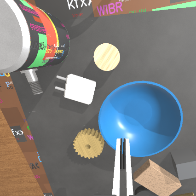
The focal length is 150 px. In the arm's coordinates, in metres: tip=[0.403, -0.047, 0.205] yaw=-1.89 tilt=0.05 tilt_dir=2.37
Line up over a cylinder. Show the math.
Cylinder: pixel (106, 56)
Going straight down, the gripper lands at: (124, 108)
Offset right in the image ≈ -0.026 m
Offset up in the image ≈ 0.088 m
Image right, in the arm's axes = (cos(yaw), sin(yaw)) = (cos(-1.89), sin(-1.89)) = (-0.314, -0.949)
Image up, in the arm's axes = (-sin(yaw), cos(yaw)) = (0.949, -0.314)
Move = offset right × image right + offset up × image up = -0.026 × (-0.314, -0.949) + 0.088 × (0.949, -0.314) = (0.092, -0.003) m
Goal = tip + move = (0.403, -0.047) + (0.092, -0.003) = (0.495, -0.050) m
Length of the move = √(0.092² + (-0.003)²) = 0.092 m
Already lined up (within 0.02 m)? 0.092 ≥ 0.02, so no
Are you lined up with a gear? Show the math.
Gear: pixel (90, 140)
Going straight down, the gripper lands at: (124, 108)
Offset right in the image ≈ -0.062 m
Offset up in the image ≈ -0.056 m
Image right, in the arm's axes = (cos(yaw), sin(yaw)) = (cos(-1.89), sin(-1.89)) = (-0.314, -0.949)
Image up, in the arm's axes = (-sin(yaw), cos(yaw)) = (0.949, -0.314)
Move = offset right × image right + offset up × image up = -0.062 × (-0.314, -0.949) + (-0.056) × (0.949, -0.314) = (-0.034, 0.076) m
Goal = tip + move = (0.403, -0.047) + (-0.034, 0.076) = (0.369, 0.029) m
Length of the move = √((-0.034)² + 0.076²) = 0.083 m
Lined up (within 0.02 m)? 0.083 ≥ 0.02, so no
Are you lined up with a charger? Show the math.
Charger: pixel (78, 88)
Going straight down, the gripper lands at: (124, 108)
Offset right in the image ≈ -0.076 m
Offset up in the image ≈ 0.039 m
Image right, in the arm's axes = (cos(yaw), sin(yaw)) = (cos(-1.89), sin(-1.89)) = (-0.314, -0.949)
Image up, in the arm's axes = (-sin(yaw), cos(yaw)) = (0.949, -0.314)
Move = offset right × image right + offset up × image up = -0.076 × (-0.314, -0.949) + 0.039 × (0.949, -0.314) = (0.061, 0.060) m
Goal = tip + move = (0.403, -0.047) + (0.061, 0.060) = (0.464, 0.013) m
Length of the move = √(0.061² + 0.060²) = 0.086 m
Lined up (within 0.02 m)? 0.086 ≥ 0.02, so no
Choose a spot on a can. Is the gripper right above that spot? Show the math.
Can: pixel (7, 32)
Going straight down, the gripper lands at: (124, 108)
Offset right in the image ≈ -0.102 m
Offset up in the image ≈ 0.109 m
Image right, in the arm's axes = (cos(yaw), sin(yaw)) = (cos(-1.89), sin(-1.89)) = (-0.314, -0.949)
Image up, in the arm's axes = (-sin(yaw), cos(yaw)) = (0.949, -0.314)
Move = offset right × image right + offset up × image up = -0.102 × (-0.314, -0.949) + 0.109 × (0.949, -0.314) = (0.135, 0.063) m
Goal = tip + move = (0.403, -0.047) + (0.135, 0.063) = (0.538, 0.016) m
Length of the move = √(0.135² + 0.063²) = 0.149 m
Lined up (within 0.02 m)? 0.149 ≥ 0.02, so no
